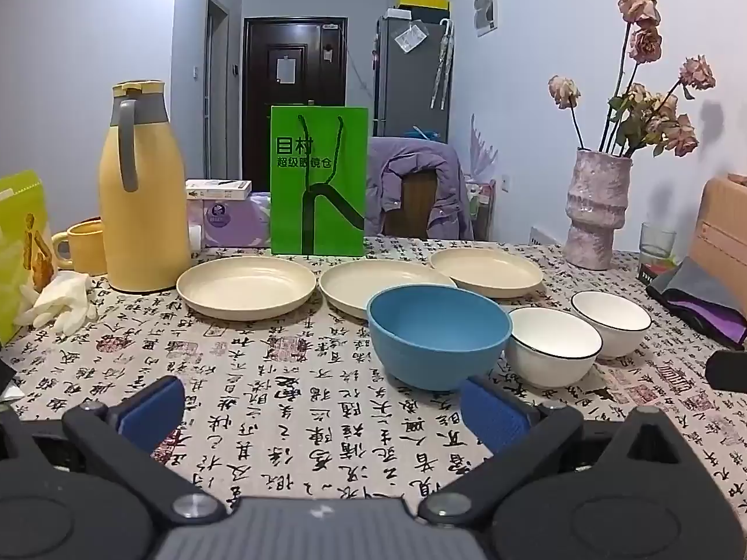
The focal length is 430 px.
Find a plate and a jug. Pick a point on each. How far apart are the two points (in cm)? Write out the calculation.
Plate: at (237, 288), depth: about 65.7 cm
Jug: at (144, 194), depth: about 58.2 cm
Gap in the image plane: about 18.7 cm
Depth gap = 65.7 - 58.2 = 7.5 cm
Distance = sqrt(gap in the image plane^2 + depth gap^2) = sqrt(18.7^2 + 7.5^2) = 20.1 cm
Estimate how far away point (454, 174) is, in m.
1.444
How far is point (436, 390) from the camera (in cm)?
40.2
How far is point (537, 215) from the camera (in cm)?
176.6
